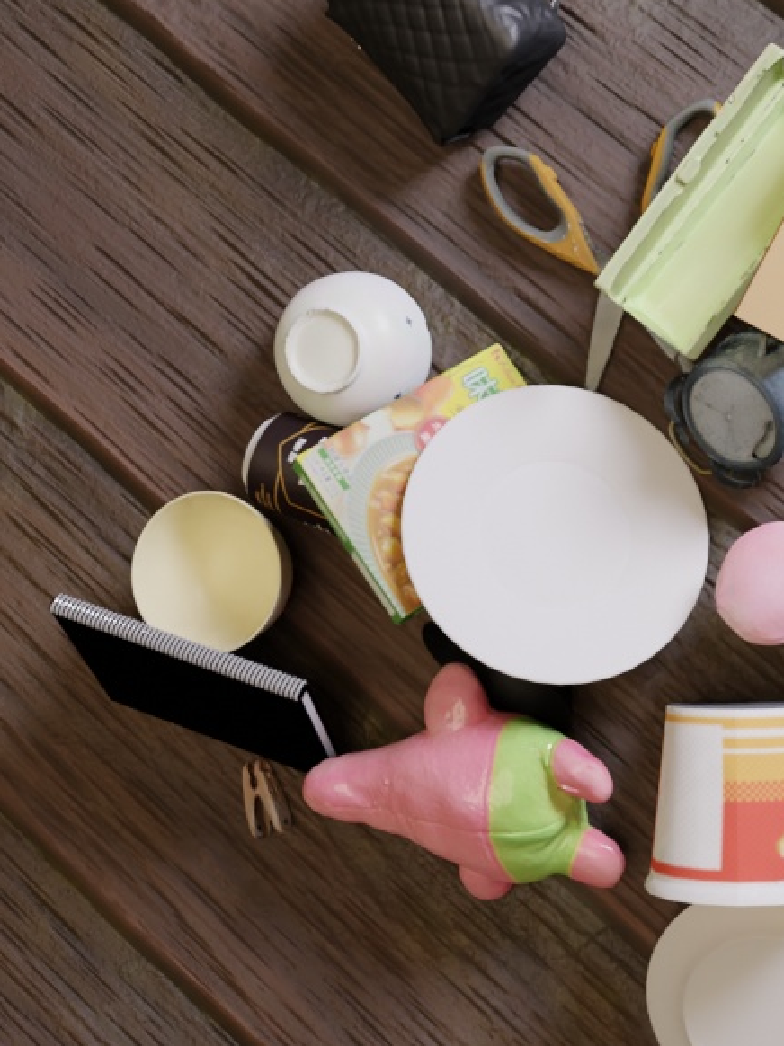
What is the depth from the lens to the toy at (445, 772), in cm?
115.8
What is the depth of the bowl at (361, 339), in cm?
117.5
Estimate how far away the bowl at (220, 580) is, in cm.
121.2
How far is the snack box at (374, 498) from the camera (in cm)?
112.9
